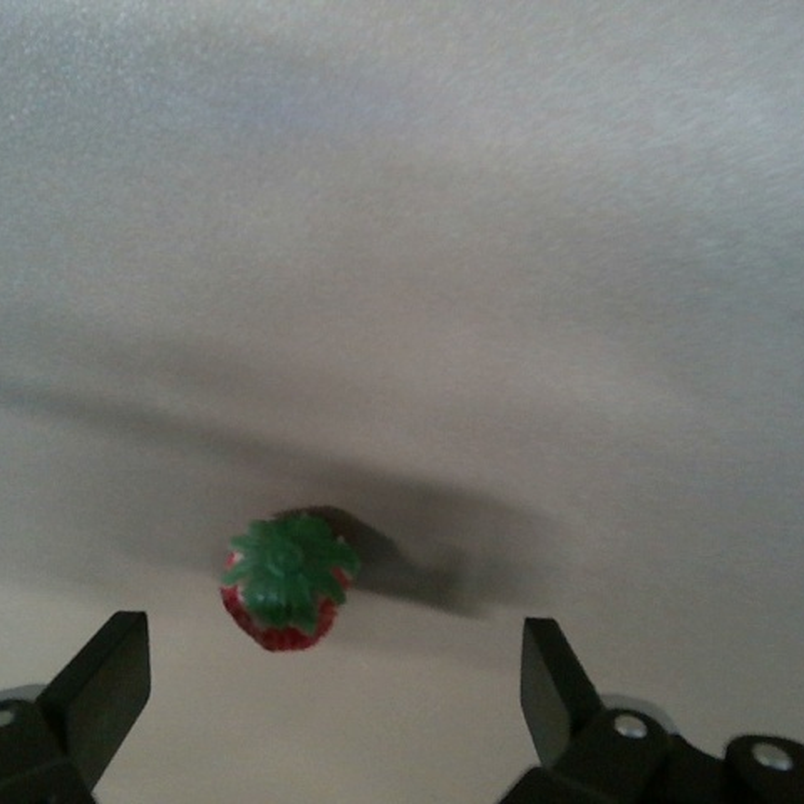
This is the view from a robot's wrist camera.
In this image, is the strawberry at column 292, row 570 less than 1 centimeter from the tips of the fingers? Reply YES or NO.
NO
